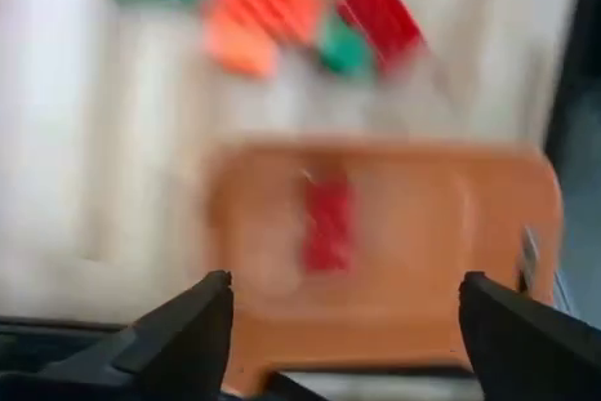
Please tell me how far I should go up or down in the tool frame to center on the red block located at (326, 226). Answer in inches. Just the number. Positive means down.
2.0

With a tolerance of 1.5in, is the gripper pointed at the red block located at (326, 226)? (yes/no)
No

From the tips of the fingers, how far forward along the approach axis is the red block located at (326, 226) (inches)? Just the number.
6.9

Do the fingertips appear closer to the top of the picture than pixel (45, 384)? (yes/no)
Yes

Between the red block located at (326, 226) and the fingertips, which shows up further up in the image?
The red block located at (326, 226)

